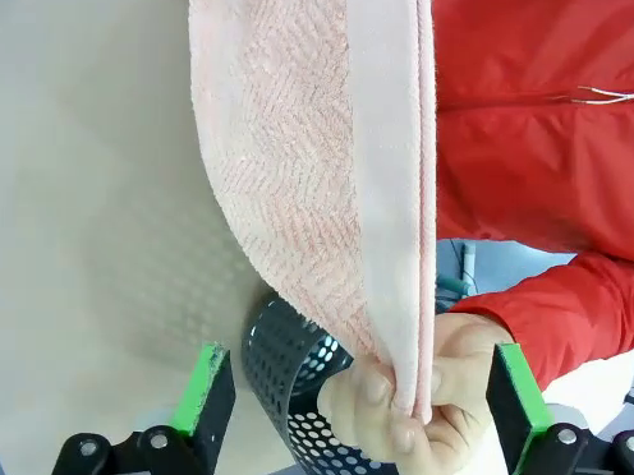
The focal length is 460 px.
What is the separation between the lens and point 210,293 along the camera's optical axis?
1.922ft

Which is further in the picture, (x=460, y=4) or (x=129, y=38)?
(x=460, y=4)

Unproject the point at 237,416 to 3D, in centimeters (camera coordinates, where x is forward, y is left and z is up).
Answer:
(63.2, 11.8, -25.9)

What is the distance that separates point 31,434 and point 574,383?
1.33 metres

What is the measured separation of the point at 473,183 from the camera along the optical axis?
1.860 ft

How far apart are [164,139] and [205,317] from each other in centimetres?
23.0

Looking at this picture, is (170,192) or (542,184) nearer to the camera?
(542,184)

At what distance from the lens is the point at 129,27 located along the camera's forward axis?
47.6 cm

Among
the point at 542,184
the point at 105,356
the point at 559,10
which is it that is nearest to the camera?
the point at 559,10

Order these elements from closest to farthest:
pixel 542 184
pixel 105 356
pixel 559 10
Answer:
pixel 559 10 → pixel 542 184 → pixel 105 356

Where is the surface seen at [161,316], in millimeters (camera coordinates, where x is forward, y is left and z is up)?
(557, 196, -98)

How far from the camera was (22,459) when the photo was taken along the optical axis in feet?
1.57

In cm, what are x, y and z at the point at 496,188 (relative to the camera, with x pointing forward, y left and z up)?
(53.9, -22.0, 6.1)

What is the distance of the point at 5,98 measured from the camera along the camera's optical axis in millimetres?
420

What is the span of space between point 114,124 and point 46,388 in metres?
0.33

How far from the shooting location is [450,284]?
2049 mm

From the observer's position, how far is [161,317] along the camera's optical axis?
0.56m

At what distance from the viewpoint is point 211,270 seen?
582 mm

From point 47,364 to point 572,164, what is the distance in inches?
25.25

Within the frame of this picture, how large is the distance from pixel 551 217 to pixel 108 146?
52.2cm

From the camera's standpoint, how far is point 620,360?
1.34 m

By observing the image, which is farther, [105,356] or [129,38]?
[105,356]

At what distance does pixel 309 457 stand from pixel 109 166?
43.4 centimetres
